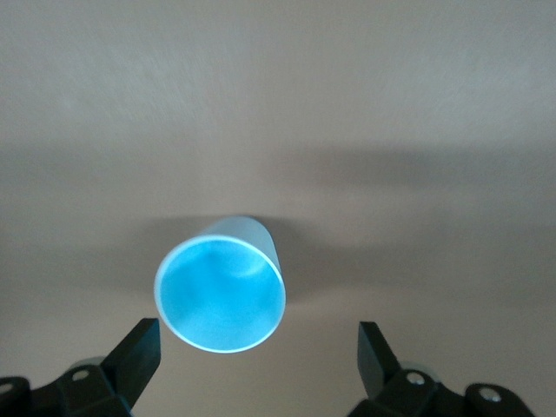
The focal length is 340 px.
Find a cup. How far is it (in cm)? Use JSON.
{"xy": [219, 284], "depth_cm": 26.3}
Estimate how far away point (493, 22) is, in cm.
23.8
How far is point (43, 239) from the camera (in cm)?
27.3
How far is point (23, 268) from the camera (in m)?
0.280
